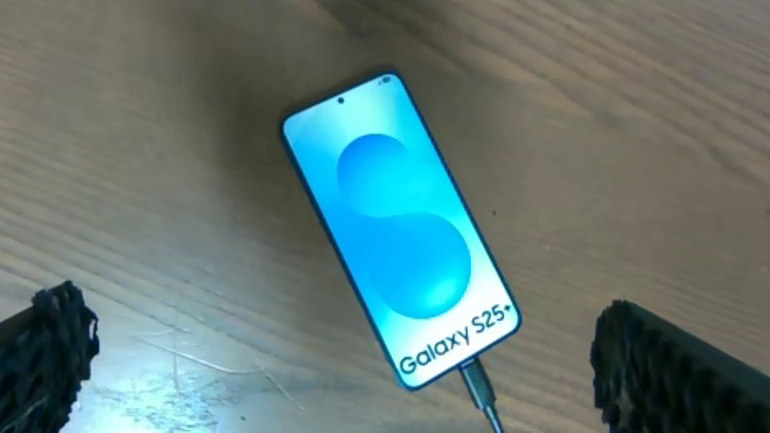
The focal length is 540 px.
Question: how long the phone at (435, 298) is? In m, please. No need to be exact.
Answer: about 0.16 m

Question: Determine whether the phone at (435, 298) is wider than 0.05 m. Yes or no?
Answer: yes

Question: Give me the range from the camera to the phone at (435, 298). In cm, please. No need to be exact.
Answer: about 28 cm

